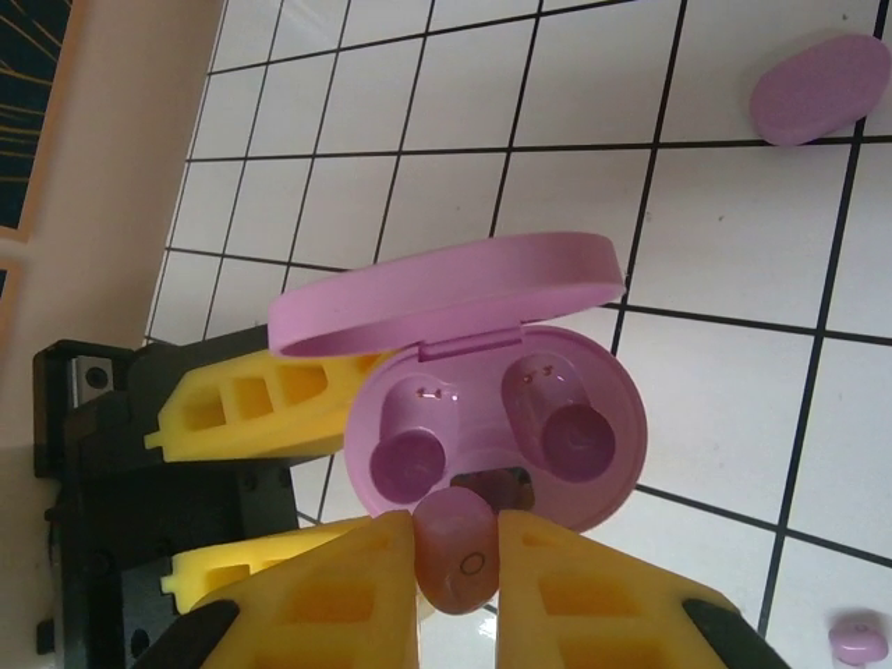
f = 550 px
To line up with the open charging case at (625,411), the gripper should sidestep right.
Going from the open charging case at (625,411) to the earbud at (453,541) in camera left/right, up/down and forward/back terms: 3 centimetres left, 2 centimetres down and 2 centimetres back.
